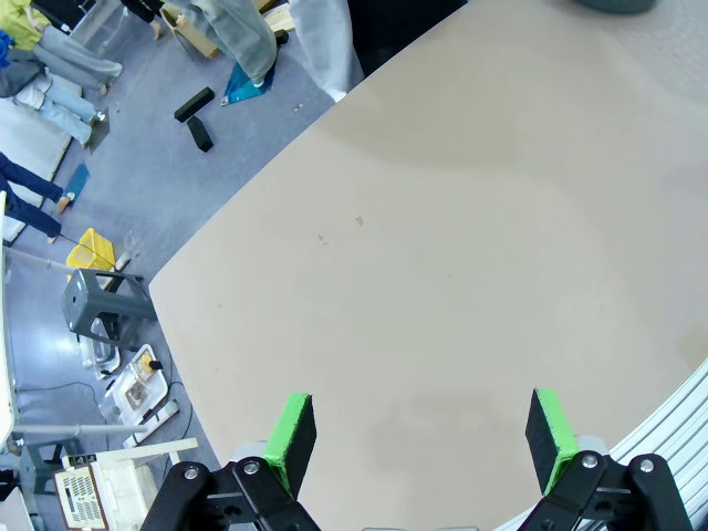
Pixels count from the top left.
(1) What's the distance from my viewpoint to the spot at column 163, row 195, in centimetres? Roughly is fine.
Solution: 211
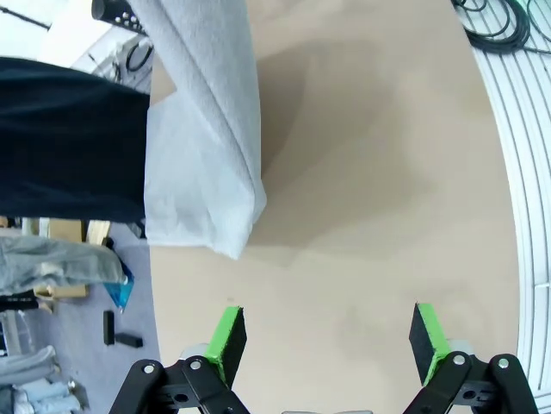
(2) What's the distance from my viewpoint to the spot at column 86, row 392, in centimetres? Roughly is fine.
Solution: 230
